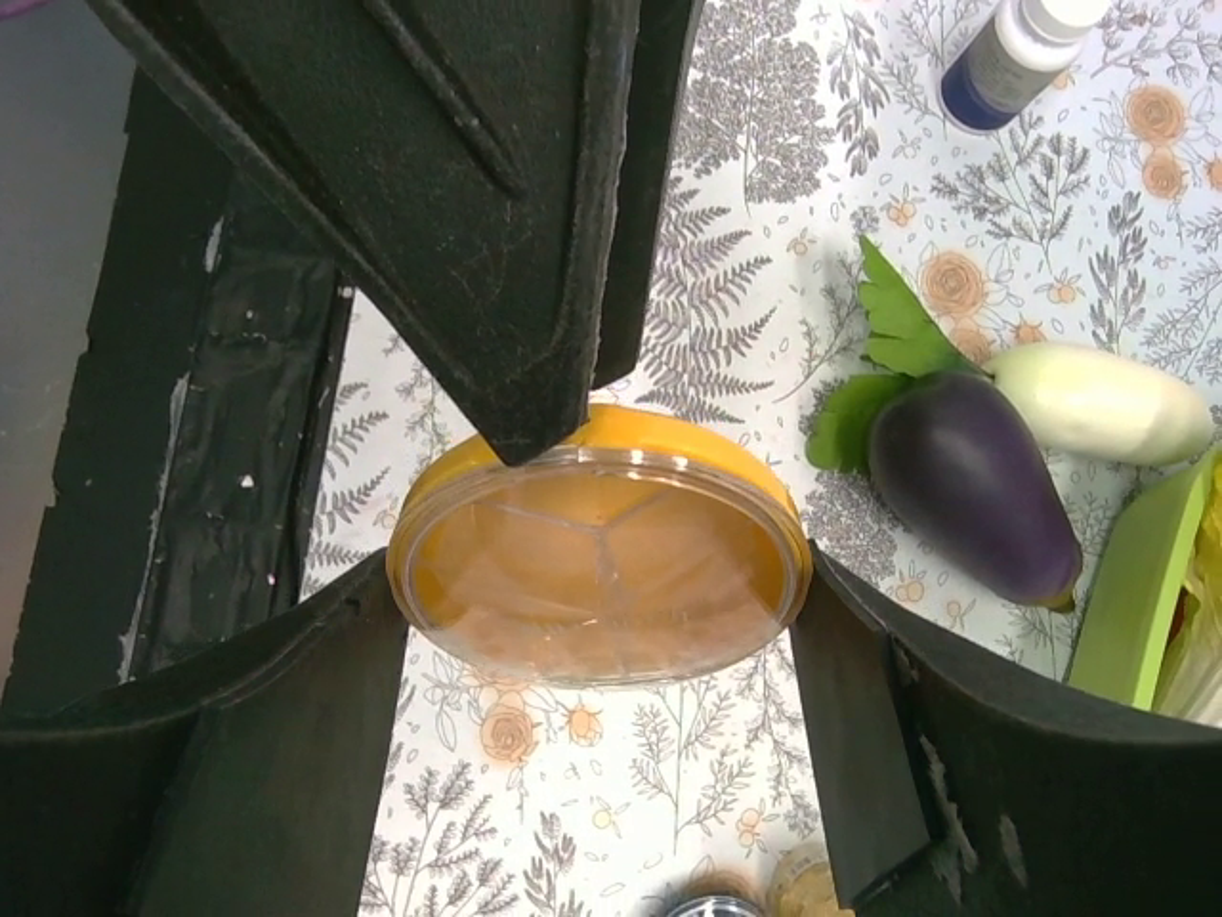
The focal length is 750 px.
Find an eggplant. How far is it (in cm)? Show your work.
Position in the image: (957, 459)
Edge pixels: (896, 397), (1072, 585)
Size in the image = √((1072 − 896)² + (585 − 397)²) = 258 px
Physical size ≈ 12.9 cm
Distance from the camera = focal length × physical size / size in the image = 750 × 12.9 / 258 = 37.5 cm
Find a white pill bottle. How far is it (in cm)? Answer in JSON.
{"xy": [1028, 39], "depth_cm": 38.2}
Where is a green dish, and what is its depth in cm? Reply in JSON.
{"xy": [1127, 625], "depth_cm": 35.9}
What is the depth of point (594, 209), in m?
0.09
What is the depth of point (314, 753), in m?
0.09
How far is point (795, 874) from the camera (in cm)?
36.6
